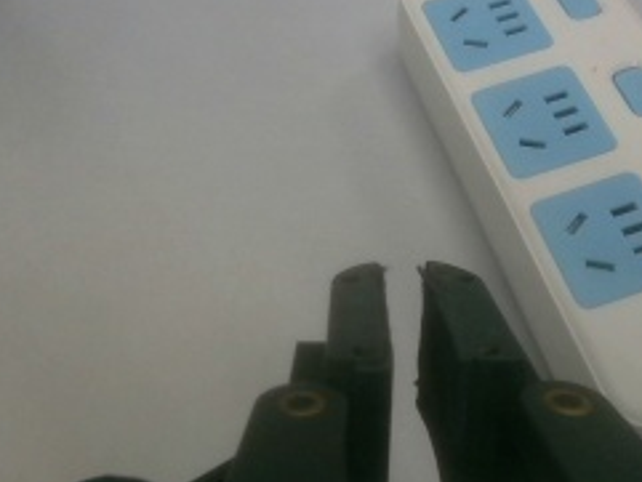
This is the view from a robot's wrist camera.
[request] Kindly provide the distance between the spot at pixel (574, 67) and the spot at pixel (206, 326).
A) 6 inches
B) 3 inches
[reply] A)
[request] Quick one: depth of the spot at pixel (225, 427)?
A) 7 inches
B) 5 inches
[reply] A)
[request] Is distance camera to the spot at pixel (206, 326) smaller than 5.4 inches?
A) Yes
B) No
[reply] B)
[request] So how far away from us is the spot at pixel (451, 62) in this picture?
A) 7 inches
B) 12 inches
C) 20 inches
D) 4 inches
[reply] A)
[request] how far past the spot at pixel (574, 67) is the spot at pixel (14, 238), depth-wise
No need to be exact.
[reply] 1 inch
